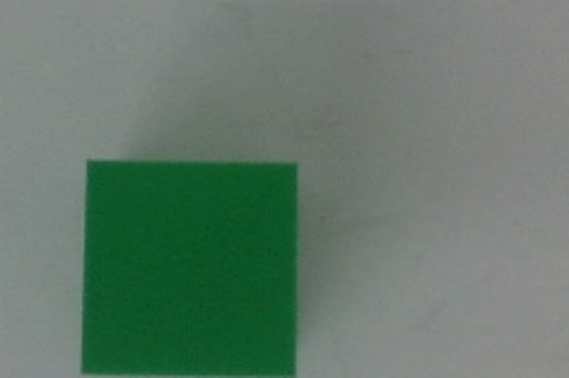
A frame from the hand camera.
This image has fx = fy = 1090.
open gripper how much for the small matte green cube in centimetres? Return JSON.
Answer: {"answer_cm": 4.9}
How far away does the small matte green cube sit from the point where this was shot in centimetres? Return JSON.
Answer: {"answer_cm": 24.7}
